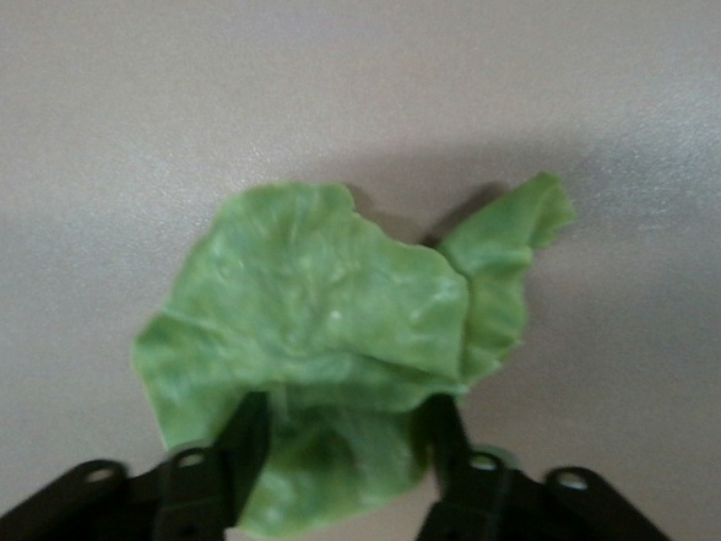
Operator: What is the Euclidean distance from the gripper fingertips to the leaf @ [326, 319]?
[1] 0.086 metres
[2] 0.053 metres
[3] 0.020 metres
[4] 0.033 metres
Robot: 2
